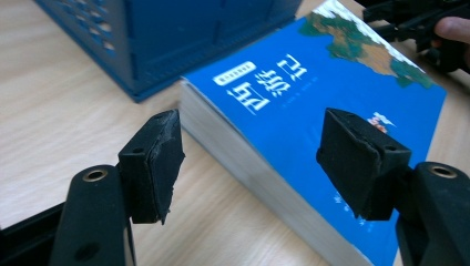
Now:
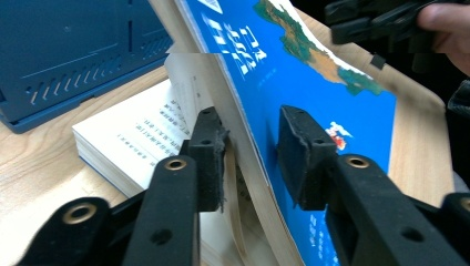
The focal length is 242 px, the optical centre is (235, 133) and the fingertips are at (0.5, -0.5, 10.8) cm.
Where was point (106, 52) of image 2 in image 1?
[198, 45]
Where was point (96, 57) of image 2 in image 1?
[191, 49]
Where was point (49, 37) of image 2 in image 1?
[168, 34]
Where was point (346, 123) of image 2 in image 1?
[389, 113]
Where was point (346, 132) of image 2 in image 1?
[388, 121]
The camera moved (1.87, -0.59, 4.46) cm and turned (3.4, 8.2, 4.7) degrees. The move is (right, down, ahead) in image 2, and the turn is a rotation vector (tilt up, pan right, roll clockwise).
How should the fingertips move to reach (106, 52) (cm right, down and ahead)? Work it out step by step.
Match in image 1: (198, 45)
Lens distortion: small
Without the rotation = (198, 45) rotated by (-3.4, -8.2, -4.7) degrees = (156, 63)
Parallax in x = 156 - 106 = 50 px
Pixels from centre = 156 - 235 = -79 px
Depth = (focal length * move right - pixels from centre * move ahead) / parallax = (242 * 1.87 - (-79) * 4.46) / 50 = (452.54 - (-352.34)) / 50 = 804.88 / 50 = 16.1 cm
Right of the camera = (x - centre x) * depth / focal length = (106 - 235) * 16.1 / 242 = -8.6 cm
Down from the camera = (y - centre y) * depth / focal length = (52 - 133) * 16.1 / 242 = -5.4 cm
From the fingertips = (right, down, depth) - fingertips = (-8.6, -5.4, 16.1) - (0.5, -0.5, 10.8) = (-9.1, -4.9, 5.3) cm
If I closed now, would that point be between the fingertips? no
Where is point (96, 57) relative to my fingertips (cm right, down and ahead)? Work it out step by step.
Match in image 1: (191, 49)
Lens distortion: small
Without the rotation = (191, 49) rotated by (-3.4, -8.2, -4.7) degrees = (149, 67)
Parallax in x = 149 - 96 = 53 px
Pixels from centre = 149 - 235 = -86 px
Depth = (focal length * move right - pixels from centre * move ahead) / parallax = (242 * 1.87 - (-86) * 4.46) / 53 = (452.54 - (-383.56)) / 53 = 836.1 / 53 = 15.8 cm
Right of the camera = (x - centre x) * depth / focal length = (96 - 235) * 15.8 / 242 = -9.1 cm
Down from the camera = (y - centre y) * depth / focal length = (57 - 133) * 15.8 / 242 = -5.0 cm
From the fingertips = (right, down, depth) - fingertips = (-9.1, -5.0, 15.8) - (0.5, -0.5, 10.8) = (-9.6, -4.5, 5.0) cm
If I closed now, would that point be between the fingertips? no
